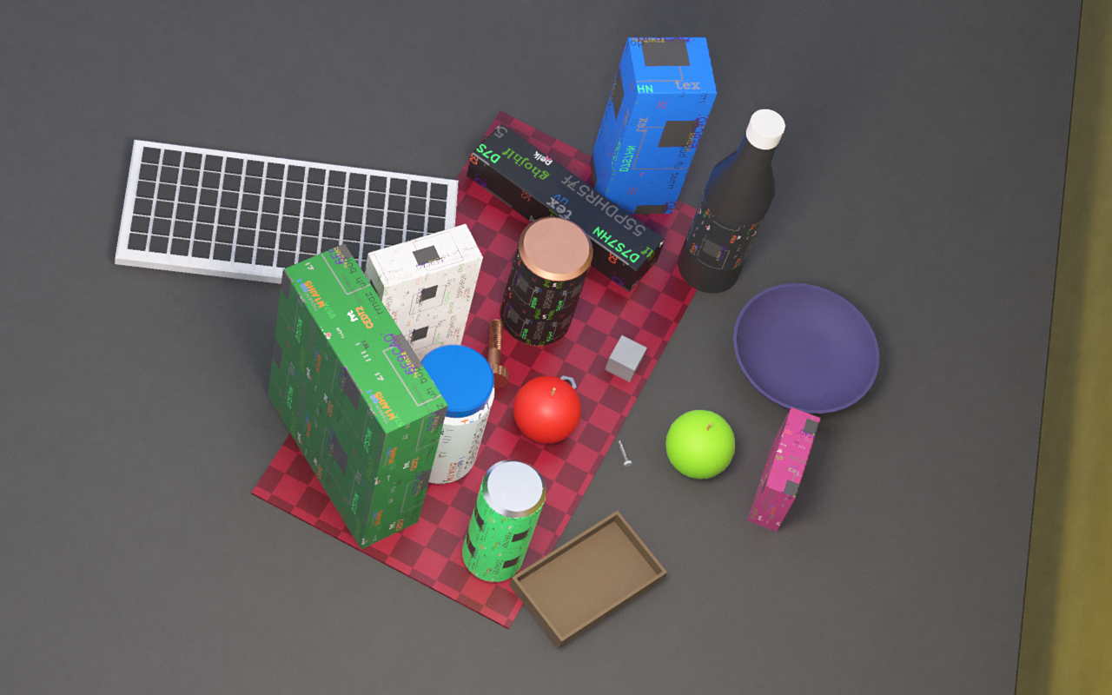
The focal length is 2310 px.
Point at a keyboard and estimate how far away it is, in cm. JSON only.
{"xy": [267, 211], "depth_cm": 210.4}
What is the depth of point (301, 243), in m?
2.09
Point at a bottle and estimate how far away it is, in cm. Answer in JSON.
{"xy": [732, 208], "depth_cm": 204.0}
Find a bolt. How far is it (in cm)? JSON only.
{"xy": [496, 354], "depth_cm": 206.4}
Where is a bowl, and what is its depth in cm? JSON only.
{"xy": [805, 348], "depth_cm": 214.3}
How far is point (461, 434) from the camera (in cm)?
193.1
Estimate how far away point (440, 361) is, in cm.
191.8
